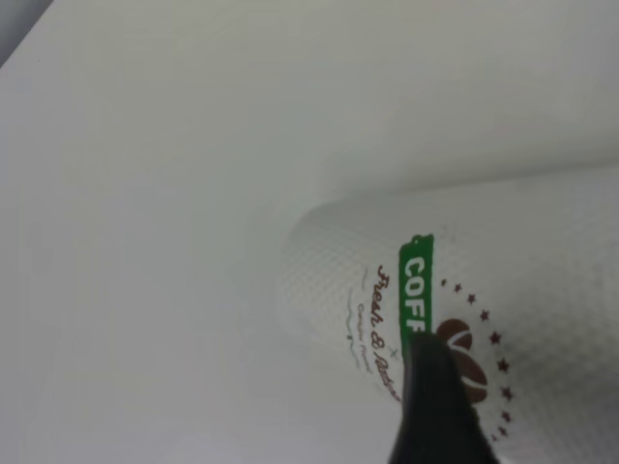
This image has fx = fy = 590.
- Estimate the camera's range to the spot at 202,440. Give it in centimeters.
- roughly 31.6 centimeters
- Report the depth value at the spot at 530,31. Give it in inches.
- roughly 8.0 inches
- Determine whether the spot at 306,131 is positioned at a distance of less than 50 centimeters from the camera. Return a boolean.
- true
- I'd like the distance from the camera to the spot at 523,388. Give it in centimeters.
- roughly 12.8 centimeters
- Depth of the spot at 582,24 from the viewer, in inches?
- roughly 7.7 inches
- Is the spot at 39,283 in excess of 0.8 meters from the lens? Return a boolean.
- false
